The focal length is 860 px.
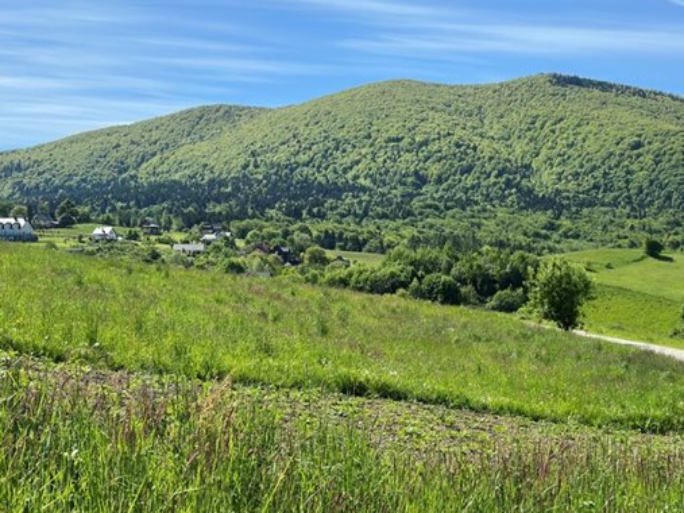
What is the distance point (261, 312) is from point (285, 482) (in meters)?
17.2

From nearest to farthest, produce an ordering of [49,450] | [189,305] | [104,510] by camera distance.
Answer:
[104,510] → [49,450] → [189,305]

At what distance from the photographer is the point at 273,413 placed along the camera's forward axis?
6703mm

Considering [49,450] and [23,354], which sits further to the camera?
[23,354]

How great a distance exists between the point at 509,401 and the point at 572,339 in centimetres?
2000

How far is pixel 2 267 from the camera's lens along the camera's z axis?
71.1ft

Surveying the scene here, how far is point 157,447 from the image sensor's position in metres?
5.25

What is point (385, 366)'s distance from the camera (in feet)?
53.8

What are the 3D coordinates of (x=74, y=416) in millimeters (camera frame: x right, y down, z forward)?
(-1707, 1051, 5756)

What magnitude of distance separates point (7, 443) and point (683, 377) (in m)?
22.6

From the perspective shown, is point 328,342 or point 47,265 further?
point 47,265

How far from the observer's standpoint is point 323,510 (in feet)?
15.7

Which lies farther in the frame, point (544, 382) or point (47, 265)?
point (47, 265)

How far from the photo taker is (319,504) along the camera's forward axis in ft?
15.6

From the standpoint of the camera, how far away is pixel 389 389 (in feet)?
47.3

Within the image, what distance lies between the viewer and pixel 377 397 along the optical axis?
14.0 metres

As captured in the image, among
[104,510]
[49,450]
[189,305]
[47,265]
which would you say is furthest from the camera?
[47,265]

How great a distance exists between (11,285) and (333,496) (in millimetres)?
14750

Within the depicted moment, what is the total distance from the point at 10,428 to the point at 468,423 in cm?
795

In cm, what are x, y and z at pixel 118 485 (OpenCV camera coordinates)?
(-119, 123, 469)

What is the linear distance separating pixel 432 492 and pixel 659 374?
20.2m

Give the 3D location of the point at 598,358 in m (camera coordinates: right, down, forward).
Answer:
(8.14, 3.21, 26.33)

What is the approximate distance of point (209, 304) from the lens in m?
22.2
